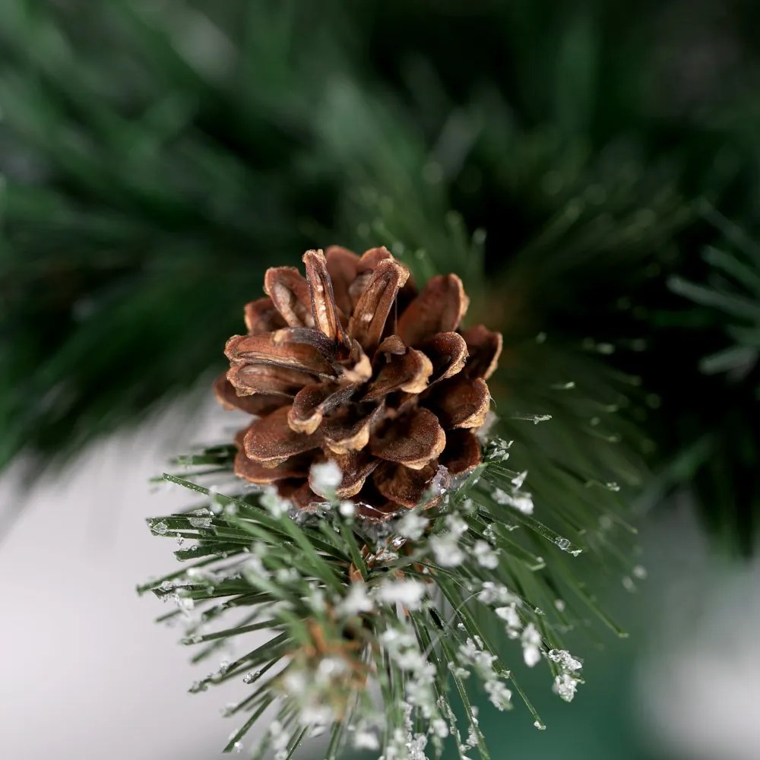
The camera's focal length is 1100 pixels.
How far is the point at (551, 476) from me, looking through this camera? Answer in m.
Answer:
0.178 metres.
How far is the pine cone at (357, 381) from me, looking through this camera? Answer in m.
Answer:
0.158 metres.
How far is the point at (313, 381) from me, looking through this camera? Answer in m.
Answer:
0.167 metres.
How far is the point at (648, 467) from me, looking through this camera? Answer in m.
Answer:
0.207 metres.
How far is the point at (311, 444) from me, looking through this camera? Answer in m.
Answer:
0.163 metres.
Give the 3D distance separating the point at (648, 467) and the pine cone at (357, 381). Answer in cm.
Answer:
7.5 centimetres.
